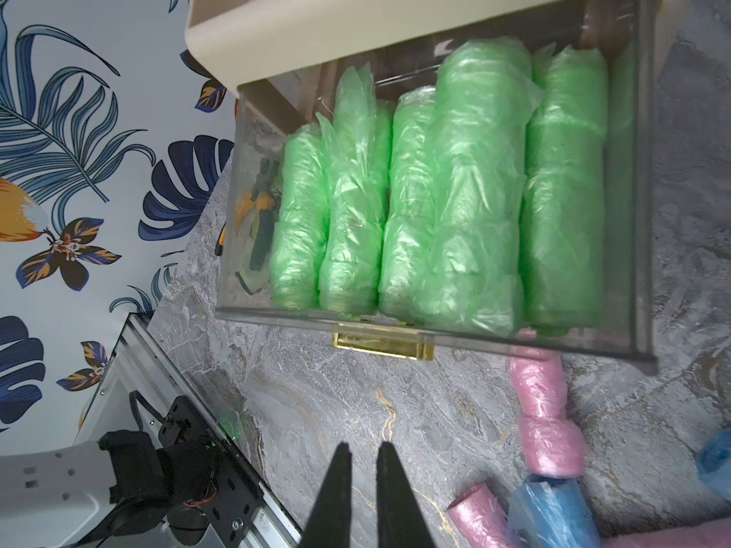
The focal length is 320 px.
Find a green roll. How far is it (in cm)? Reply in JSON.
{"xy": [566, 129], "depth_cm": 12.2}
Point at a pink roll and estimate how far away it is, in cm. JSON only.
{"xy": [477, 514], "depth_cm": 25.7}
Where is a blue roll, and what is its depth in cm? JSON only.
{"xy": [550, 520], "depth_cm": 23.1}
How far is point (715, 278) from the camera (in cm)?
24.4
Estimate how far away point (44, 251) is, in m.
0.445
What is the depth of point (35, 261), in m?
0.442
